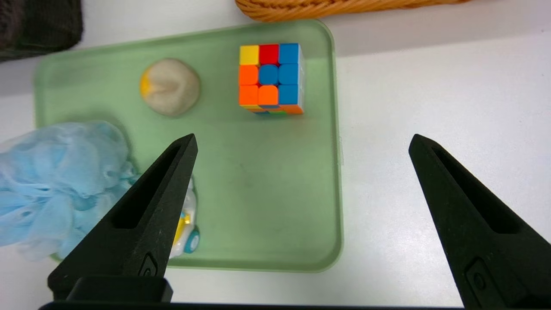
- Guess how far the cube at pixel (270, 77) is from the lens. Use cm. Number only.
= 25.2
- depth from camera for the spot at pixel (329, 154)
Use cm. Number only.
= 29.7
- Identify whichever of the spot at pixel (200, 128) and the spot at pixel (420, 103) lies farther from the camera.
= spot at pixel (200, 128)
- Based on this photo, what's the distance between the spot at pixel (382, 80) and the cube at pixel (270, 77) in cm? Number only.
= 12.2
